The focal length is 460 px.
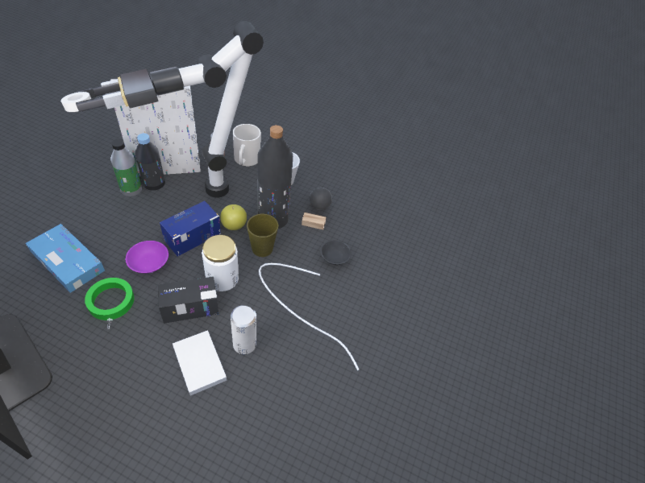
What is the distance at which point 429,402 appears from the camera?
102.7 centimetres

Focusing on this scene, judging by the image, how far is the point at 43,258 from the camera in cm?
111.4

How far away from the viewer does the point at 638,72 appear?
2141mm

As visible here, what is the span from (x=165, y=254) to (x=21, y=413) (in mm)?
450

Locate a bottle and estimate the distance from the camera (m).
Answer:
(149, 163), 1.267 m

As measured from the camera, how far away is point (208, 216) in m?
1.206

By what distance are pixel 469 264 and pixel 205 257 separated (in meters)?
0.719

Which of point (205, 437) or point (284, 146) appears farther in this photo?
point (284, 146)

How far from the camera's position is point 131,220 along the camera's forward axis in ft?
4.146

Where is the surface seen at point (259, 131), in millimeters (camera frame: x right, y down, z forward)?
(-194, -338, 1417)

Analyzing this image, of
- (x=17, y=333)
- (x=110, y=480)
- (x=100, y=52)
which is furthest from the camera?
(x=100, y=52)

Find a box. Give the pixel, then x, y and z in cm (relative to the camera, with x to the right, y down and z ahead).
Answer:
[199,362], at (-26.8, 26.5, 100.7)

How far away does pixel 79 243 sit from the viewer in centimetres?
115.2

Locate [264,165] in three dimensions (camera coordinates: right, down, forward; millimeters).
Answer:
(-143, -186, 1126)

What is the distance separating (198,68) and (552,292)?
42.26 inches

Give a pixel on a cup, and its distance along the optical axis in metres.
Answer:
(262,229), 1.234 metres

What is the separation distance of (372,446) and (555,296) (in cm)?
66.8

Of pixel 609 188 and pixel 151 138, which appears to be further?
pixel 609 188

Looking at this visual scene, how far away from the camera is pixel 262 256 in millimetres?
1229

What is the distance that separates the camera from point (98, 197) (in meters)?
1.303
